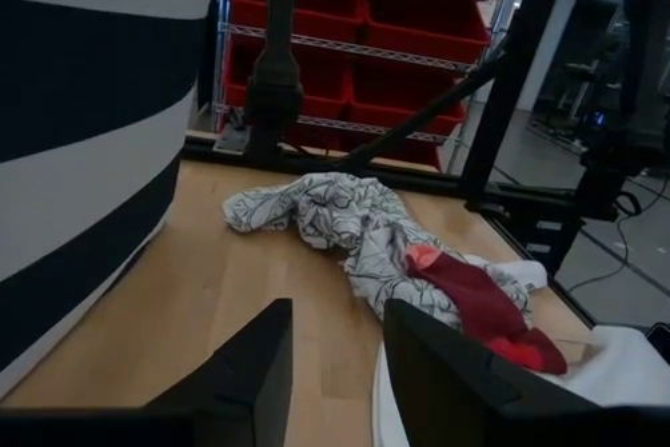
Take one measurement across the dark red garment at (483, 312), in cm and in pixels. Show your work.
Actual size ≈ 15.6 cm
Opposite edges: (419, 245), (540, 371)
Apparent size = sqrt((540 - 419)^2 + (371 - 245)^2) = 175 px
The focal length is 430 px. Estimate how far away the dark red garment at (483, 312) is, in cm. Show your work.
Depth = focal length * actual size / apparent size = 430 * 15.6 / 175 = 38.3 cm
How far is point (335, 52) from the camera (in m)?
2.052
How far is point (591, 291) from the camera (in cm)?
225.1
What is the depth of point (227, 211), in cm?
53.4
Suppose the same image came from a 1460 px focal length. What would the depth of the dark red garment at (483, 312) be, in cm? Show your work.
Depth = focal length * actual size / apparent size = 1460 * 15.6 / 175 = 130.1 cm
